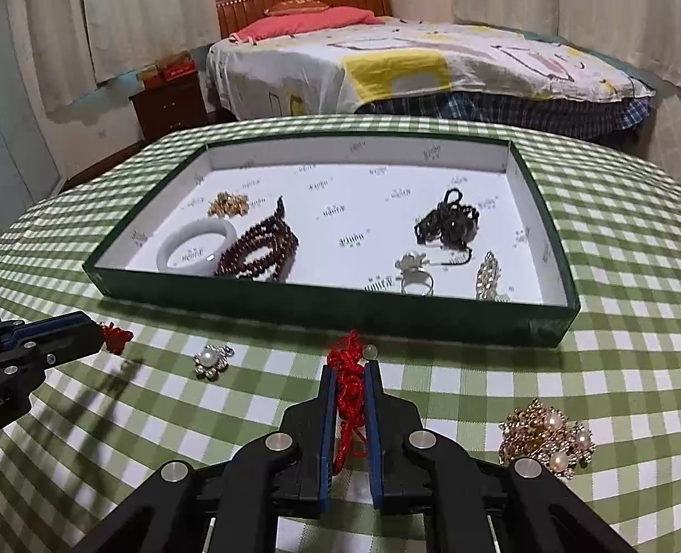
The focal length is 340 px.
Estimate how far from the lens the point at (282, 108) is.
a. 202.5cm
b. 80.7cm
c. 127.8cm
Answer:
b.
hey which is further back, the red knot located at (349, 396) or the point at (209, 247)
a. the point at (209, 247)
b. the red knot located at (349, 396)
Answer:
a.
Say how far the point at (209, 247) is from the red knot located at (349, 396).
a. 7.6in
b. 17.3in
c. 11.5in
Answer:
a.
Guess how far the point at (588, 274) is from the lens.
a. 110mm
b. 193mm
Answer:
b.
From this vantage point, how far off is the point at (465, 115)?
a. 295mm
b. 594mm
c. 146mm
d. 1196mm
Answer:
b.
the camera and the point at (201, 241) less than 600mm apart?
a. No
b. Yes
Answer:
b.
